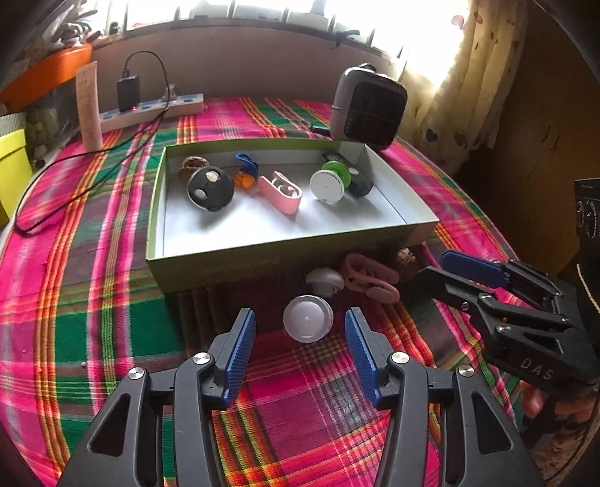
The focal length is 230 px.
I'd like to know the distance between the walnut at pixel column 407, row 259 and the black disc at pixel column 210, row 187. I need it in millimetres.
168 millimetres.
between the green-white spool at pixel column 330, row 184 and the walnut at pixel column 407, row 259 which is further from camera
The green-white spool.
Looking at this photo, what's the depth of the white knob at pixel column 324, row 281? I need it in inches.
5.6 inches.
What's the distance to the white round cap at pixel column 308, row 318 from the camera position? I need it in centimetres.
12.4 centimetres.
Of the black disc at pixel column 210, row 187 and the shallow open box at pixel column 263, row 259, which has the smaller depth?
The shallow open box.
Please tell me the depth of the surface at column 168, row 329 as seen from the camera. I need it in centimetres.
12.1 centimetres.
